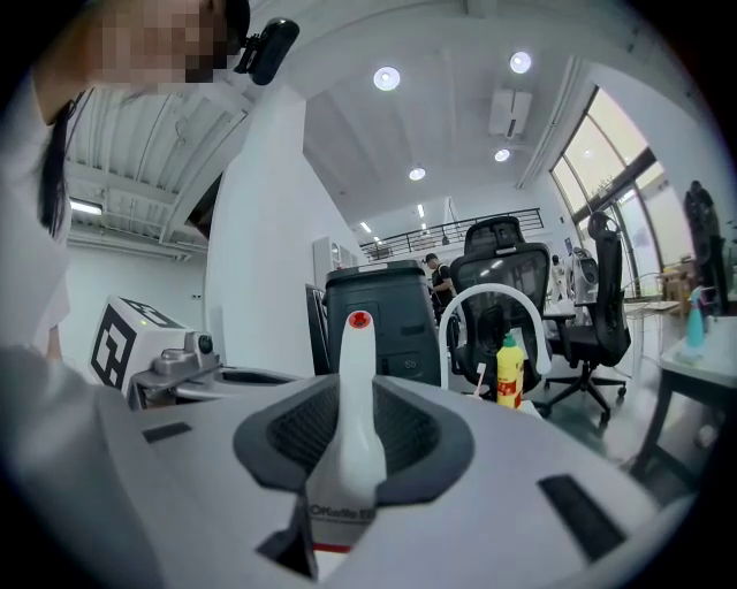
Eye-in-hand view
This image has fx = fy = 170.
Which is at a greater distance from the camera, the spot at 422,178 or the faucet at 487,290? The spot at 422,178
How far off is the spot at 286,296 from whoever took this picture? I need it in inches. Approx. 22.6 inches
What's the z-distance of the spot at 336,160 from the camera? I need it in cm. Approx. 416.5 centimetres
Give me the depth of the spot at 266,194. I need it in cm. Approx. 53.7 centimetres
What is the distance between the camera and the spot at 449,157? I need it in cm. Approx. 395.1 centimetres
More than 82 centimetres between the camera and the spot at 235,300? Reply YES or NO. NO
